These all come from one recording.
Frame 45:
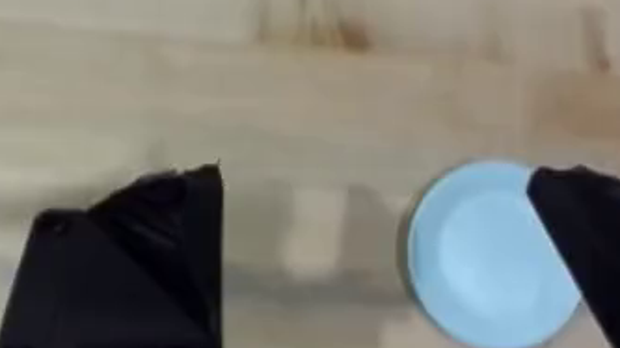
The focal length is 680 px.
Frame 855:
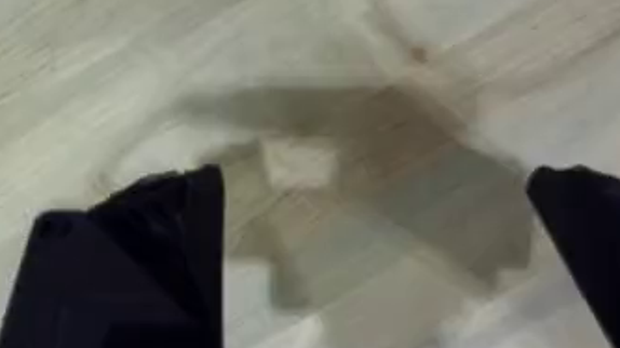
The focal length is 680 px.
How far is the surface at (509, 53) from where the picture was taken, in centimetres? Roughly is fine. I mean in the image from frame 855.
That's 41 cm.
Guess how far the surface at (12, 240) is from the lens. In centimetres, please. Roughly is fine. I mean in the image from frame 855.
Roughly 40 cm from the viewpoint.
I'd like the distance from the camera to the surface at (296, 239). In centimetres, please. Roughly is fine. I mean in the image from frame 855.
Looks like 41 cm.
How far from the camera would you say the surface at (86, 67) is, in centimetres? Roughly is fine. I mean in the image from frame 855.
Roughly 40 cm.
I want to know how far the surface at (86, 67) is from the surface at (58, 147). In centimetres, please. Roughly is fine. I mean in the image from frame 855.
My estimate is 5 cm.
